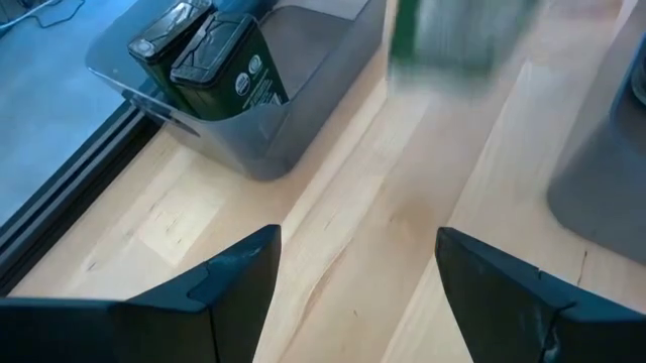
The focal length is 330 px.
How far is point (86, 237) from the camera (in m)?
0.240
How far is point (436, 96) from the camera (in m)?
0.249
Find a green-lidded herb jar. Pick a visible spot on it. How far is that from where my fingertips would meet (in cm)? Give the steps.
Where the fingertips would meet: pixel (356, 242), depth ~ 11.0 cm
Green-lidded herb jar: pixel (225, 76), depth ~ 18.3 cm
Forward = object depth - fingertip depth = 18.3 - 11.0 = 7.3 cm
Right of the fingertips ~ -6.6 cm
Down from the fingertips ~ -8.0 cm
Total distance = sqrt(forward**2 + right**2 + down**2) = sqrt(7.3**2 + (-6.6)**2 + (-8.0)**2) = 12.7 cm
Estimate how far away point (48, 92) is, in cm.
168.9
